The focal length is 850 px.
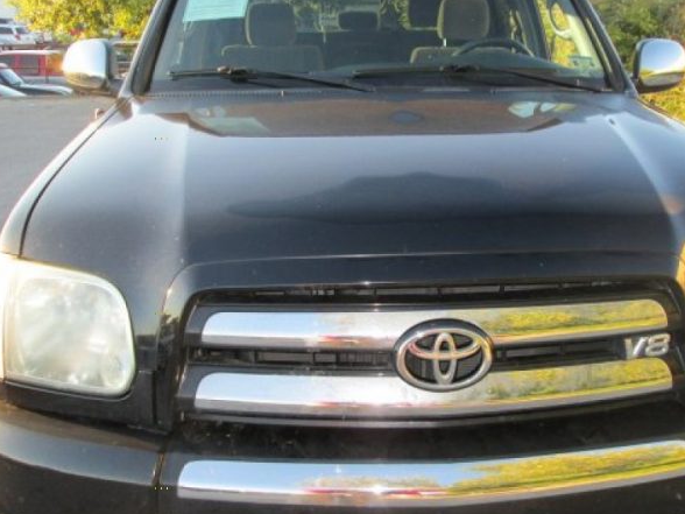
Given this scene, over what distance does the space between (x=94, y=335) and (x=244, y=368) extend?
0.32 metres

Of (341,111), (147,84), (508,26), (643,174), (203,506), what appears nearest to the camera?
(203,506)

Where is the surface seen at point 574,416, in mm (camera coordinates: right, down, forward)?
(471, 324, 1701)

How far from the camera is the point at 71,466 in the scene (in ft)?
5.42

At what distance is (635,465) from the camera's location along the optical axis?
160 cm

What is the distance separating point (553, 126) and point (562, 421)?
0.90 metres

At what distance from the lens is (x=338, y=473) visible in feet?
5.12

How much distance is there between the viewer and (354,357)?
5.45 feet

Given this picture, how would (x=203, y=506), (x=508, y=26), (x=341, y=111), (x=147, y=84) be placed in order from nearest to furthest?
(x=203, y=506)
(x=341, y=111)
(x=147, y=84)
(x=508, y=26)

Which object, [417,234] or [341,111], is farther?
[341,111]

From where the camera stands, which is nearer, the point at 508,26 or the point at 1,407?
the point at 1,407

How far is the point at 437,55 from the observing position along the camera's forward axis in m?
2.92

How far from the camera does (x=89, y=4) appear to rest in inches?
875

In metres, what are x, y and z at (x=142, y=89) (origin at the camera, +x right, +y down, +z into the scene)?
(-0.66, -0.55, 2.84)

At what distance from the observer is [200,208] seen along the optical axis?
1.78 m

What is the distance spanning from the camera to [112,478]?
162 centimetres

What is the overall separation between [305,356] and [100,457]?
43 centimetres

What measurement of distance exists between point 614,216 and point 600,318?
224 mm

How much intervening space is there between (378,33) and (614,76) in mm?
864

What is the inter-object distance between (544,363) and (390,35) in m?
1.78

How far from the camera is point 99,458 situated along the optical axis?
5.41 ft

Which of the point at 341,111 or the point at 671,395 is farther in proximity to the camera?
the point at 341,111

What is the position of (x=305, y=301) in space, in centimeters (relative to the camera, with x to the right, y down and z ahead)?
(-7, 9, 164)
